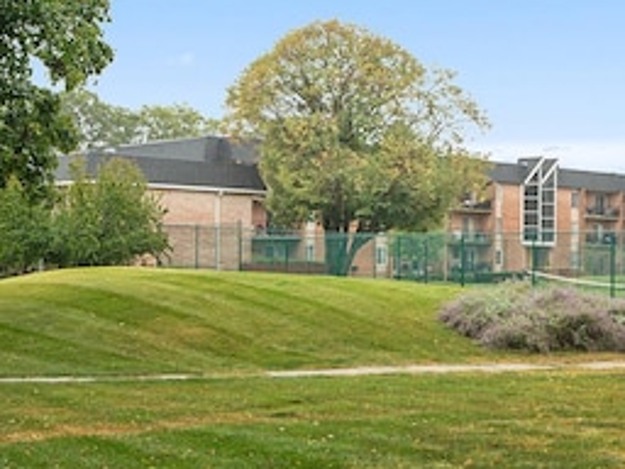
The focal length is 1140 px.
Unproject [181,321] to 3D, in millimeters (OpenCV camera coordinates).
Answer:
(-2430, 1633, 22339)

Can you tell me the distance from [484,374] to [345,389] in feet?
9.01

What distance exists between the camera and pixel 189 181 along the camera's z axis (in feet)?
184

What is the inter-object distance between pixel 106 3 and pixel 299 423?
33.0ft

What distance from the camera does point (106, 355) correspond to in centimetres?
1974

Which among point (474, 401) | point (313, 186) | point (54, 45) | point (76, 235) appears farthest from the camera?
point (313, 186)

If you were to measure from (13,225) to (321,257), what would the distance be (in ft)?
35.6

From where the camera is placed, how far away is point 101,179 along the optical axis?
3895 cm

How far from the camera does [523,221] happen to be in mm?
73975

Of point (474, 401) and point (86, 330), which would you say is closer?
point (474, 401)

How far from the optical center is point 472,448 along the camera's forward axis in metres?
9.99

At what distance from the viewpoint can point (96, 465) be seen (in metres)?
9.67

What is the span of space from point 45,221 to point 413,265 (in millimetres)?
12163

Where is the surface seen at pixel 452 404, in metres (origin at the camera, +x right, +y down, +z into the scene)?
(1.63, 1.96, 13.16)

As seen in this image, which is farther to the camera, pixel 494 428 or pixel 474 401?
pixel 474 401

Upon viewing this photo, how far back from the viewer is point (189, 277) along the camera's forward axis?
26.9 m

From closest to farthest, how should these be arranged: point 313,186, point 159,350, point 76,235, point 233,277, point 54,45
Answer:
1. point 54,45
2. point 159,350
3. point 233,277
4. point 76,235
5. point 313,186

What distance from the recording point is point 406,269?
38972 millimetres

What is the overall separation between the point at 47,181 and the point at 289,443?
326 inches

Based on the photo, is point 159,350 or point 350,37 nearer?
point 159,350

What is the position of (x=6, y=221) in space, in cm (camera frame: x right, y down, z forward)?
(-997, -48, 3935)

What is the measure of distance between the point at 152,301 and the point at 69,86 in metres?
7.57

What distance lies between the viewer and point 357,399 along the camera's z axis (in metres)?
13.7
